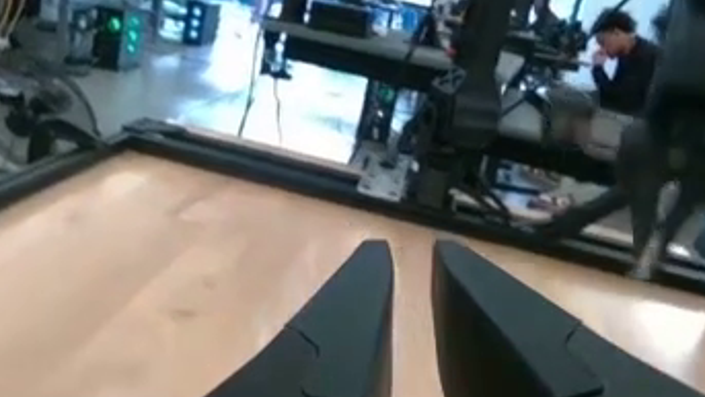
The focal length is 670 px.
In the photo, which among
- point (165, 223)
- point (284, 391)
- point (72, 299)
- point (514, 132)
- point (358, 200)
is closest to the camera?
point (284, 391)

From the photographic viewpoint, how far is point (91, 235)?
57.7 cm

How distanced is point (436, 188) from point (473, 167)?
0.06m

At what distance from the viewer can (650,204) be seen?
430 mm

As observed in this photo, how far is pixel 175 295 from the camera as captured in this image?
516 millimetres

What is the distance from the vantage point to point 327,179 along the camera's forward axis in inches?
31.59

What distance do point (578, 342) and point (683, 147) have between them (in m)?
0.40

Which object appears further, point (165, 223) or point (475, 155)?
point (475, 155)

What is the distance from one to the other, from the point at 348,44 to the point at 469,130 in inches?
18.62

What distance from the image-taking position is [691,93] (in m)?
0.42

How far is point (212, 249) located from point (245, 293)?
77 mm

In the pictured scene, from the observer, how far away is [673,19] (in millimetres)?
467

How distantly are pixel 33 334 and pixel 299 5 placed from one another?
2.924ft

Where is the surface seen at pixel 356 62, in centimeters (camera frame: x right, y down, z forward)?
(0.7, -24.0, 116.5)

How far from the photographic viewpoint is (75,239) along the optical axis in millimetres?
564

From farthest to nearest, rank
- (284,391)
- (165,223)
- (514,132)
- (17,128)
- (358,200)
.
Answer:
(17,128)
(514,132)
(358,200)
(165,223)
(284,391)

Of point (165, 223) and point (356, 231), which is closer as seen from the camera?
point (165, 223)

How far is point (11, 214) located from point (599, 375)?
60.8 centimetres

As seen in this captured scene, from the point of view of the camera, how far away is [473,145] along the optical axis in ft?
2.51

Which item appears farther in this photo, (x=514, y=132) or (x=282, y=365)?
(x=514, y=132)

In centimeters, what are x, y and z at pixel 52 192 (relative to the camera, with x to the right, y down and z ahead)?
(-29.2, -0.7, 64.4)

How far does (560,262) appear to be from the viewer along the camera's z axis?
2.489 ft

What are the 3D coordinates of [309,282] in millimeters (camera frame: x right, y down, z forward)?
(-38, 71, 581)
